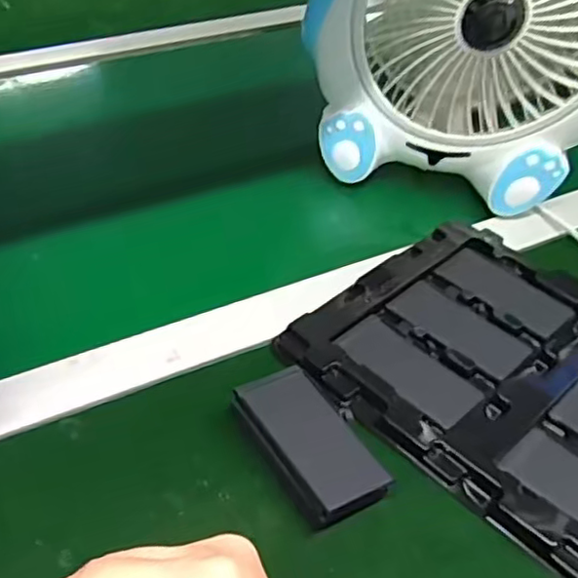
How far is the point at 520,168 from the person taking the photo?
0.583 meters

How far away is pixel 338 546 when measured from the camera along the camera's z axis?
1.091 ft

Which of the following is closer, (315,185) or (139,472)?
(139,472)

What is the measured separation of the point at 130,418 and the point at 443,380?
0.202 meters

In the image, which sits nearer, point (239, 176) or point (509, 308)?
point (509, 308)

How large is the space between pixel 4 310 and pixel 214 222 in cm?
27.0

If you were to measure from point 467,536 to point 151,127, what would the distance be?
52.6 centimetres

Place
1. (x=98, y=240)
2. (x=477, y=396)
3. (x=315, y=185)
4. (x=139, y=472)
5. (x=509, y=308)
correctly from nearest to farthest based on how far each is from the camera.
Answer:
(x=139, y=472) < (x=477, y=396) < (x=509, y=308) < (x=315, y=185) < (x=98, y=240)

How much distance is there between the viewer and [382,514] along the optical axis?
35.4 cm

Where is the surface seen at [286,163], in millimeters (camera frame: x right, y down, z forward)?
(-9, -123, 665)

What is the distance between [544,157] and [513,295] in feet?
0.439

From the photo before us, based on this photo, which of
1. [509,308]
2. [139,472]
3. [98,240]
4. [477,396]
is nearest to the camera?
[139,472]

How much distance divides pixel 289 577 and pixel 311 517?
33mm

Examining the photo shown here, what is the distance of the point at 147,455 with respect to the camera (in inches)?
13.77

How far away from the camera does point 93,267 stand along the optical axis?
2.379 ft

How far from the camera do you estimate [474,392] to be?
16.93 inches

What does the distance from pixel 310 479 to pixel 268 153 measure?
1.360ft

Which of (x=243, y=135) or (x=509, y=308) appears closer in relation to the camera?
(x=509, y=308)

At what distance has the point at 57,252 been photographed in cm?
71.7

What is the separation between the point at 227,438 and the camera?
0.366 metres

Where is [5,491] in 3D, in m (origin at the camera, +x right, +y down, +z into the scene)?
(-0.156, 0.112, 0.319)

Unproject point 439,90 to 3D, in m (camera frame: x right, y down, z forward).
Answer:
(0.111, -0.156, 0.566)

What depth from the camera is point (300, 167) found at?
0.657 metres
